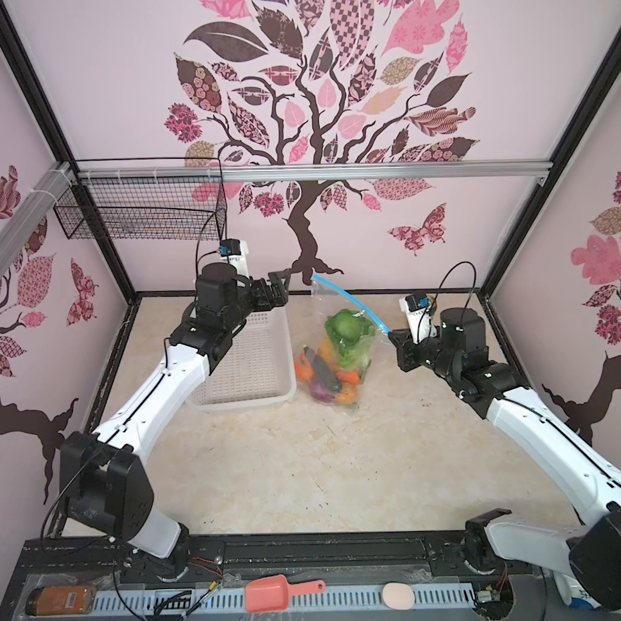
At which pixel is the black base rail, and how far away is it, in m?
(446, 560), 0.748 m
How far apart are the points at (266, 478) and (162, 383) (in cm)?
46.8
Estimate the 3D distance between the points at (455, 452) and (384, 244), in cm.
61.9
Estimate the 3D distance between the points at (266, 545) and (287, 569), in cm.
6.5
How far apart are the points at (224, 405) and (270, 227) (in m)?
0.54
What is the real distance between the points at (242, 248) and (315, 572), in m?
0.65
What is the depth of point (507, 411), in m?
0.52
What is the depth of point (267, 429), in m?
0.94
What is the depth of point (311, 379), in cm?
96.2
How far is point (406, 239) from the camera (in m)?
1.15
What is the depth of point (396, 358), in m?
0.73
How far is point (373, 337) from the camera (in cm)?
84.2
